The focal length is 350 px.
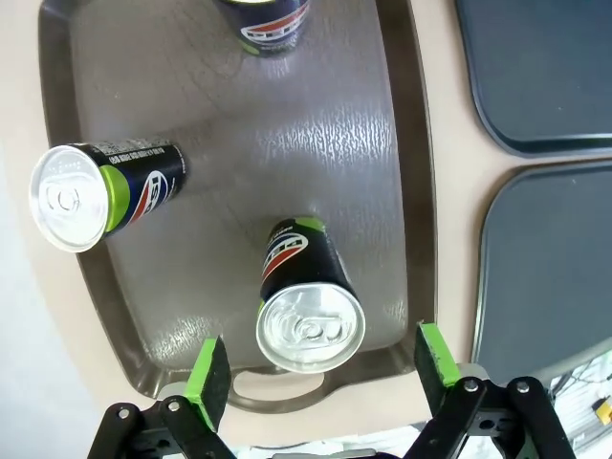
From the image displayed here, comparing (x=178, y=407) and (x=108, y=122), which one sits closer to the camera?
(x=178, y=407)

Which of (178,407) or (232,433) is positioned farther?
(232,433)

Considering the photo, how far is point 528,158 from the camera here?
0.837 feet

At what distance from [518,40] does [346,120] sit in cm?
17.6

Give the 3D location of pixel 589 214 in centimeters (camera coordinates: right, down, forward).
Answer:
(30.0, -2.1, 27.8)

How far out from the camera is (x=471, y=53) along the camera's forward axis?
0.231 meters

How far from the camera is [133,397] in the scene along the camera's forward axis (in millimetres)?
329

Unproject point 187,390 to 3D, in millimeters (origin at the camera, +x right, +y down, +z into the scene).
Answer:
(-40, 53, 105)

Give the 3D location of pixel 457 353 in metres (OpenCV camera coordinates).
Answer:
(0.155, 0.122, 0.318)

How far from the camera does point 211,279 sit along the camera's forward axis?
281 mm

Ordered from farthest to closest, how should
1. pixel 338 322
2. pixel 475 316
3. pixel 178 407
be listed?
pixel 475 316 → pixel 338 322 → pixel 178 407

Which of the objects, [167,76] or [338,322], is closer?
[338,322]

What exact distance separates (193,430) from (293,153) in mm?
204

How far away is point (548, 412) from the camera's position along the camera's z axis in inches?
2.73

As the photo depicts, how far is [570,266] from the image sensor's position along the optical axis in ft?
0.968

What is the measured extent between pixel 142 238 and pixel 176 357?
12.2 cm

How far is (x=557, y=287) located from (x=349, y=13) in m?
0.336

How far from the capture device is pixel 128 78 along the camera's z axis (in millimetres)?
228

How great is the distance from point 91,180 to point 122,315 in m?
0.193

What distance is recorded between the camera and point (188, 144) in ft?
0.809

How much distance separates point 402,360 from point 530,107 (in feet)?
0.846

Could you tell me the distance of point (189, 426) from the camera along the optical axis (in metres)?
0.089

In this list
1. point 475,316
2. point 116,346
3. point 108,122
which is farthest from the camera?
point 475,316
